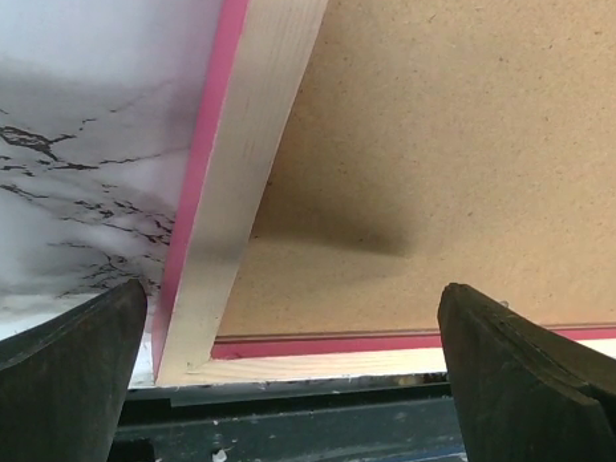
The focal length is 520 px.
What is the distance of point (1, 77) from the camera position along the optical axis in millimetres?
105

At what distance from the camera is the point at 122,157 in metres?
0.125

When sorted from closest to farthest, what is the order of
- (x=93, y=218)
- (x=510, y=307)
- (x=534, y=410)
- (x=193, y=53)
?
(x=534, y=410), (x=193, y=53), (x=93, y=218), (x=510, y=307)

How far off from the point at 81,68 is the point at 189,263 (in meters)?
0.052

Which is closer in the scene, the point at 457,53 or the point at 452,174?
the point at 457,53

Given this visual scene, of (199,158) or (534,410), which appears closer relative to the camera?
(534,410)

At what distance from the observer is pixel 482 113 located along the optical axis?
5.48 inches

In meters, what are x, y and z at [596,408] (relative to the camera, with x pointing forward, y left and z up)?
(0.067, -0.038, -0.023)

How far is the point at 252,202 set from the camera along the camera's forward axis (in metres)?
0.128

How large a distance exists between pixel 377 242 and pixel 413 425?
167mm

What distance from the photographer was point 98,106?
115 mm

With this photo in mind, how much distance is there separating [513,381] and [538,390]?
0.011 m

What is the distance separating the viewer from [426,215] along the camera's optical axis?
0.157 metres

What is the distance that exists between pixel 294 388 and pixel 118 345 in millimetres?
113

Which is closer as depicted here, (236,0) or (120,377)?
(236,0)

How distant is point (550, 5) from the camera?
12.5 centimetres

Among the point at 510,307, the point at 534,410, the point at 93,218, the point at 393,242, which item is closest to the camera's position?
the point at 534,410

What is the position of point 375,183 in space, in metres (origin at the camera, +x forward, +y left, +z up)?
(0.144, -0.019, 0.013)

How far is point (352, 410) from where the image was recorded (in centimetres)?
25.3

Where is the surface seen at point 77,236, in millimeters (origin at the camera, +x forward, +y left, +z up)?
(137, 60, -2)

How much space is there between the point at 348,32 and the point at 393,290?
89mm

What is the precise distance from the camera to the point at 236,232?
5.23 inches

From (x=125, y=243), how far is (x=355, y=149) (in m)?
0.067
